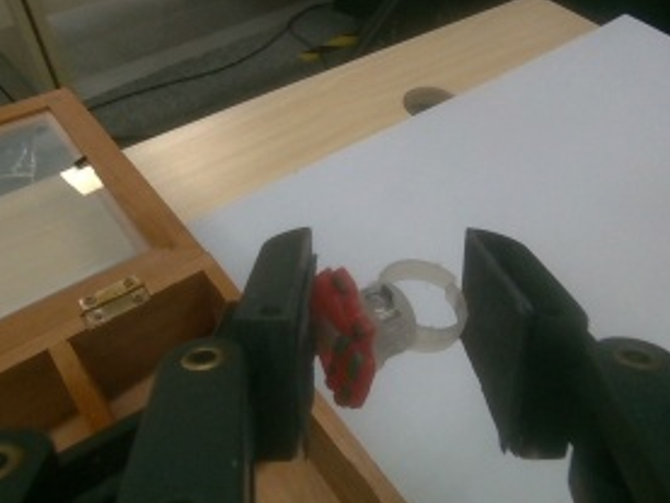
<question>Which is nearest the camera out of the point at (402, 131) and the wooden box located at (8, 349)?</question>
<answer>the wooden box located at (8, 349)</answer>
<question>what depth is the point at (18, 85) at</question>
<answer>1307 mm</answer>
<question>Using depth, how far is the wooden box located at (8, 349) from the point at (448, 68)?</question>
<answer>392 mm</answer>
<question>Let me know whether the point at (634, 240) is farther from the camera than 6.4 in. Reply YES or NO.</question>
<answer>YES</answer>
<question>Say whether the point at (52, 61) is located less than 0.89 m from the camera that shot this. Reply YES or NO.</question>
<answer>NO</answer>
